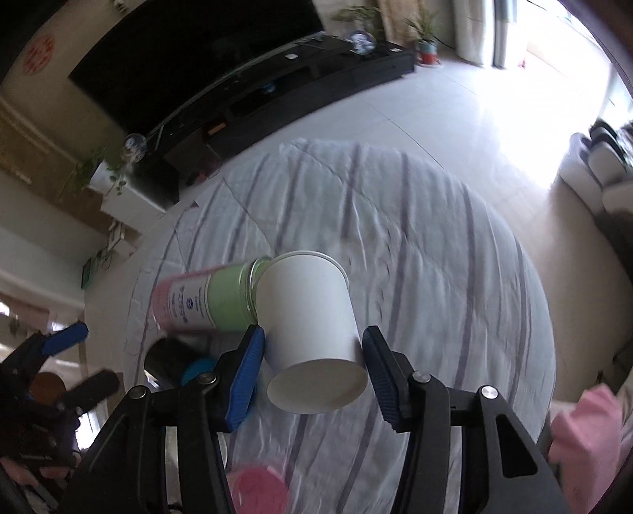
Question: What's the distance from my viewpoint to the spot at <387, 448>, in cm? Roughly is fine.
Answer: 16 centimeters

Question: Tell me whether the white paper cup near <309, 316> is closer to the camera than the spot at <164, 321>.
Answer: yes

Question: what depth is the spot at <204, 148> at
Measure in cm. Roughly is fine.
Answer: 153 centimeters

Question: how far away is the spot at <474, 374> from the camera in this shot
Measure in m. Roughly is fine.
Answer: 0.16 meters

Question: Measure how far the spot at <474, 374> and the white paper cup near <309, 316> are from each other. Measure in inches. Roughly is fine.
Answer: 6 inches

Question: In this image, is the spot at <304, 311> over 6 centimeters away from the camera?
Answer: yes

